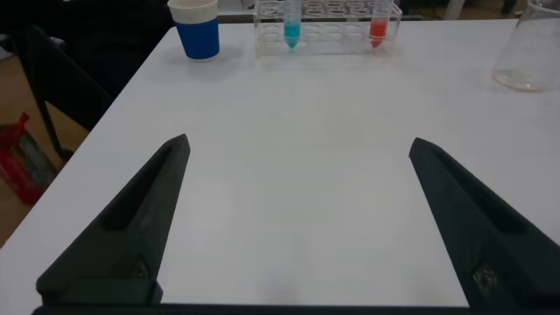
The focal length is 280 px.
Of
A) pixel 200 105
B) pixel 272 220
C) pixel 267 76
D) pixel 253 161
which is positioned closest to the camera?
pixel 272 220

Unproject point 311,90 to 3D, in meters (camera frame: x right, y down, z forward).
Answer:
(0.053, -0.097, 0.415)

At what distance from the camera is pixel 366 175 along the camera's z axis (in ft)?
0.973

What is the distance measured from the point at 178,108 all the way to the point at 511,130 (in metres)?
0.427

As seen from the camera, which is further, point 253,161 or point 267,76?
point 267,76

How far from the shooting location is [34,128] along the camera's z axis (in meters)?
1.560

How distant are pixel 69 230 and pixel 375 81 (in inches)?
16.75

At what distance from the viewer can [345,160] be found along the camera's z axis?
1.027 ft

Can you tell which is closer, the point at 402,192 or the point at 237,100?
the point at 402,192

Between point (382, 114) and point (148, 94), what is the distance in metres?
0.334

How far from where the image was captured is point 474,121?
35.9cm

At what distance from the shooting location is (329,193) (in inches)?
11.02

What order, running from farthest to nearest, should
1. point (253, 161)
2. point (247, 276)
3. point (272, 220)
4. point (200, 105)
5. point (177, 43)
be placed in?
point (177, 43), point (200, 105), point (253, 161), point (272, 220), point (247, 276)

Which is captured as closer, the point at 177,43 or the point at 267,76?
the point at 267,76

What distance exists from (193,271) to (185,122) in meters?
0.202

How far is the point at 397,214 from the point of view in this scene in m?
0.262

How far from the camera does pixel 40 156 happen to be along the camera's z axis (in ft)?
3.672

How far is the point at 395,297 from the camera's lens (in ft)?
0.690

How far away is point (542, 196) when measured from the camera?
274mm

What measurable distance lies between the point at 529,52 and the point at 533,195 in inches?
8.56

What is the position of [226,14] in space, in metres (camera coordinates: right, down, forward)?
(-0.340, -0.986, 1.950)

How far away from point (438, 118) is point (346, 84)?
0.446 ft

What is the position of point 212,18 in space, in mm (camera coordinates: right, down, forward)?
(-99, -216, 440)
